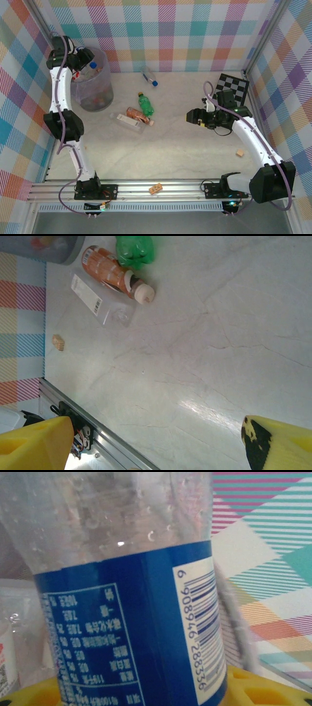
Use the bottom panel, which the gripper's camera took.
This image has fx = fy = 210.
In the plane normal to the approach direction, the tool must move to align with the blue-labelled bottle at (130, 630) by 0.7 cm to the left and 4.1 cm up.
